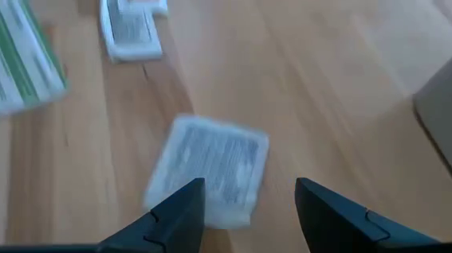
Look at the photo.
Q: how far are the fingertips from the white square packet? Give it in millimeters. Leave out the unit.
28
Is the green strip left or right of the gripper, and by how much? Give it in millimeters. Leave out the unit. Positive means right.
-130
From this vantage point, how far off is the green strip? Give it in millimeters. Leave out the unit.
140
